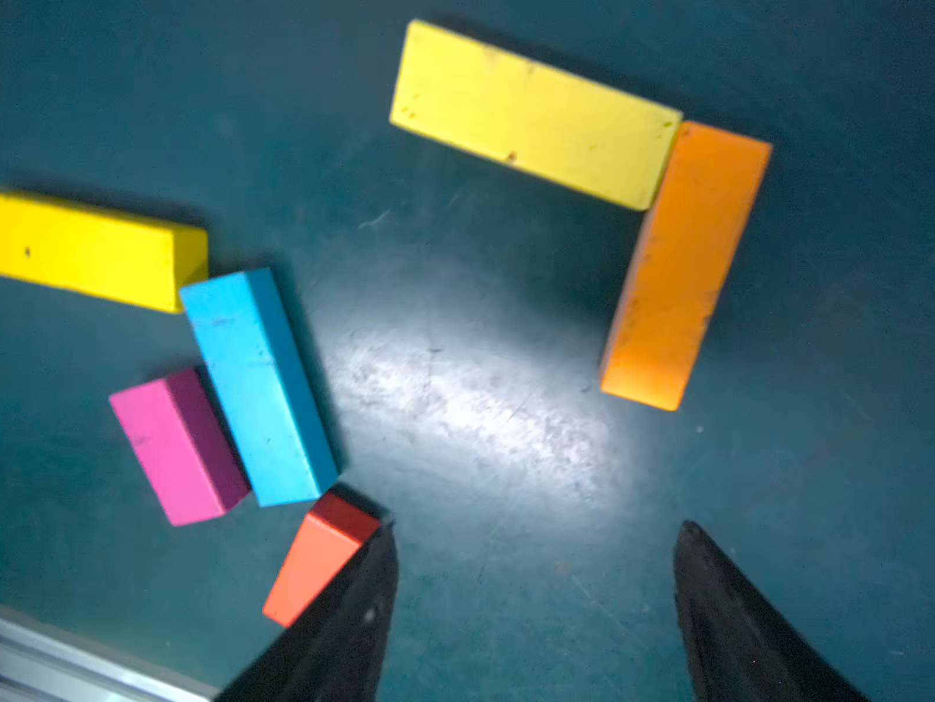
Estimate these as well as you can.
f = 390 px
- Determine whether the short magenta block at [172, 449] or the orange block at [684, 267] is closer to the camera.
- the orange block
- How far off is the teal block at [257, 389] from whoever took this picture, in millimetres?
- 155 mm
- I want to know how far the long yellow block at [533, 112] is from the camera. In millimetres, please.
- 126 mm
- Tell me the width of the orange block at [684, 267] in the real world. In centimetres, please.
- 3.1 cm
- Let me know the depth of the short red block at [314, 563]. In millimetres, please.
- 172 mm
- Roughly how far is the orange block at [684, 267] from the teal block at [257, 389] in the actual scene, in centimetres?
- 16.6 cm
